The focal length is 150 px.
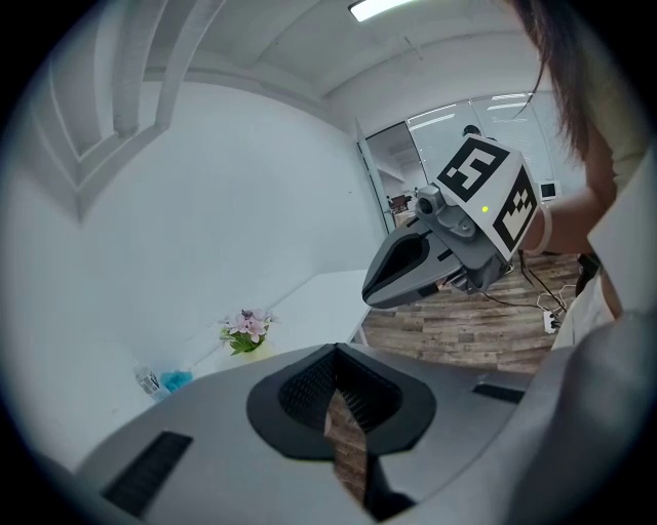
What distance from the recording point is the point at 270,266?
3.047 feet

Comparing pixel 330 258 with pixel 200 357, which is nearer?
pixel 200 357

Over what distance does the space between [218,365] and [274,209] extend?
0.937 m

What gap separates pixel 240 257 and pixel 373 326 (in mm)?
1364

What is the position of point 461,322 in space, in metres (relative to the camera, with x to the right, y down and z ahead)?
(1.178, 0.526, 1.090)

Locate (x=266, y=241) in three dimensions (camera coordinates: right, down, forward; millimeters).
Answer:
(-395, -141, 922)

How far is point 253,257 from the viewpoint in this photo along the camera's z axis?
849 mm

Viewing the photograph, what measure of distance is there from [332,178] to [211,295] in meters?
1.481

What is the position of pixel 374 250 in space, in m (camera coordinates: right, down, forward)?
(0.598, -0.178, 2.027)

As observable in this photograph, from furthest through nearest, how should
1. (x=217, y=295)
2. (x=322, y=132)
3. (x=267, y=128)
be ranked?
(x=322, y=132) > (x=267, y=128) > (x=217, y=295)

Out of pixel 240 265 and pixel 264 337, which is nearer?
pixel 264 337

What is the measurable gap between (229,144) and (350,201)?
1.318 m

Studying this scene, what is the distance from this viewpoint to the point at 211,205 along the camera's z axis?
68.2cm

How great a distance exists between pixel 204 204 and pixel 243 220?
0.234 meters

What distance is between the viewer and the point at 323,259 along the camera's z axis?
1.301 metres

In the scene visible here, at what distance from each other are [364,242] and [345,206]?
1.654 ft

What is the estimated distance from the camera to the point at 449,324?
1.139 meters

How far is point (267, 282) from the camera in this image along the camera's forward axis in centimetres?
90.4

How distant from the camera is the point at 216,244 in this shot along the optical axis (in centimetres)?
69.7

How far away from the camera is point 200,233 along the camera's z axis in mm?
639

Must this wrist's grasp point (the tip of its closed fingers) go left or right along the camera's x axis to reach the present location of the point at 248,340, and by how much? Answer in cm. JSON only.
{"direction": "left", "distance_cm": 25.3}

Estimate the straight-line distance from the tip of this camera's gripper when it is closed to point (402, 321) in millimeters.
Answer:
1587

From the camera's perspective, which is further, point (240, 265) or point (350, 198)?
point (350, 198)

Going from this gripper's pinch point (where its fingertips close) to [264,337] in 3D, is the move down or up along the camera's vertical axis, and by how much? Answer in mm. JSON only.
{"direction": "down", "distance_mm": 190}

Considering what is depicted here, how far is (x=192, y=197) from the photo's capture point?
1.978 feet

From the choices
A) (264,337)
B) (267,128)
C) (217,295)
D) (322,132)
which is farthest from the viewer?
(322,132)

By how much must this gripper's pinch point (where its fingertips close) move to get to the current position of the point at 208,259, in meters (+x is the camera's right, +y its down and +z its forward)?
(-0.615, -0.074, 0.555)
